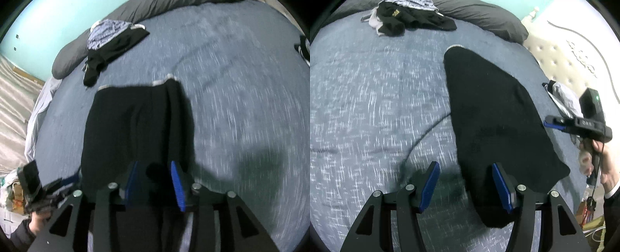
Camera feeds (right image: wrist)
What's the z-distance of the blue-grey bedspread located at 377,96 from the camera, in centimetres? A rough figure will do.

13 cm

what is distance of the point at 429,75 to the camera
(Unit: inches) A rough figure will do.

8 in

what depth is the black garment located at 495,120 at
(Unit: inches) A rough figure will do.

7 in

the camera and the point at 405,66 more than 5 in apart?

yes

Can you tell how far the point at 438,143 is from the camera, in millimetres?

159 mm

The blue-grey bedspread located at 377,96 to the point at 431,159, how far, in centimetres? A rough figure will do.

12 cm

